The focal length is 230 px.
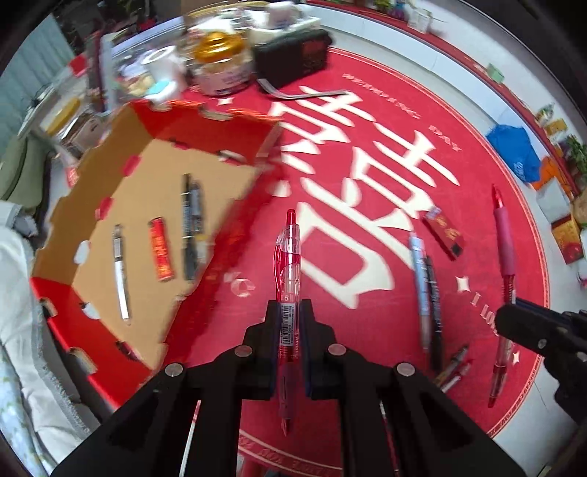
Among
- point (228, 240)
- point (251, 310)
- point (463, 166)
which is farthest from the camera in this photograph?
point (463, 166)

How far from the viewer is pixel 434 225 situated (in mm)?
228

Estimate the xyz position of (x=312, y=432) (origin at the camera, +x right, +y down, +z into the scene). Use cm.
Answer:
(2.6, 19.4, 18.2)

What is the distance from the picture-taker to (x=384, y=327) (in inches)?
8.32

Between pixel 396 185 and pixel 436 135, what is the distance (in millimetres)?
158

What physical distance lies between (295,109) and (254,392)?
348 mm

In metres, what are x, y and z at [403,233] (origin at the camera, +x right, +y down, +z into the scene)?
(0.133, -0.019, 0.238)

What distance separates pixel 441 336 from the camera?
19.8 centimetres

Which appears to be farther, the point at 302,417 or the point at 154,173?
the point at 154,173

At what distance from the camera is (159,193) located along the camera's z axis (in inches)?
10.17

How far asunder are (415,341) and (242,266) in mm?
207

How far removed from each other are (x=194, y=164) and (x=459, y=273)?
1.215ft

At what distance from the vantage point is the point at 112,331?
0.695 ft

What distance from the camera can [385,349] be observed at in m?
0.20

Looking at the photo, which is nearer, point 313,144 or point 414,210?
point 414,210

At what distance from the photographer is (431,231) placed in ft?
0.78

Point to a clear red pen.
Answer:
(289, 264)

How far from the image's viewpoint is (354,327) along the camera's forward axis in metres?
0.21

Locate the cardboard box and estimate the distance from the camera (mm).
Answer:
[110, 176], 245 mm
